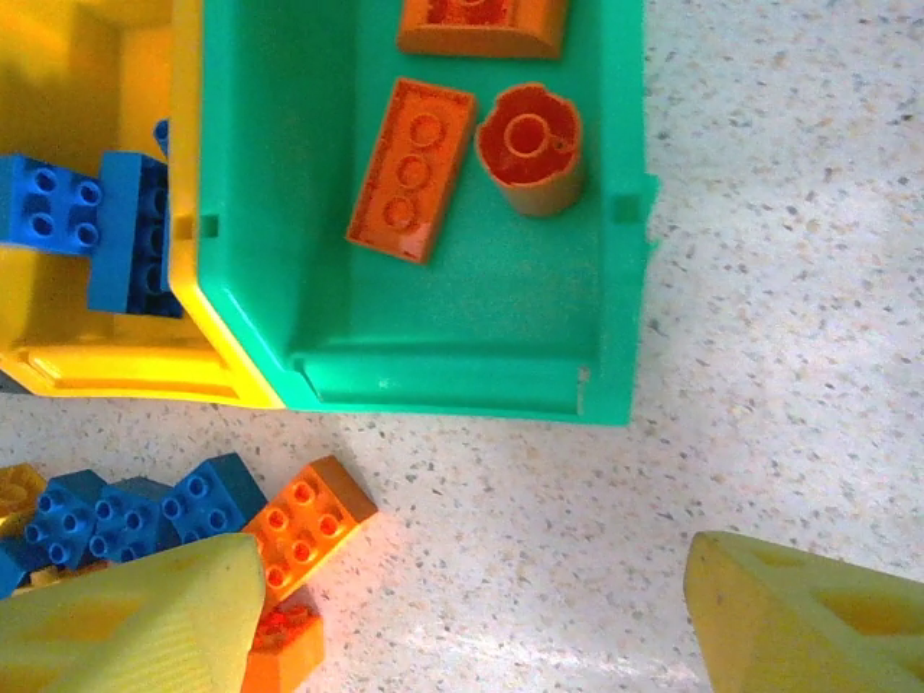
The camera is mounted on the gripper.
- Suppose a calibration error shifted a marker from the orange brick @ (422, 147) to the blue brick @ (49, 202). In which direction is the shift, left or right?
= left
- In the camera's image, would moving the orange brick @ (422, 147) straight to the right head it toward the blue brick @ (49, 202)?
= no
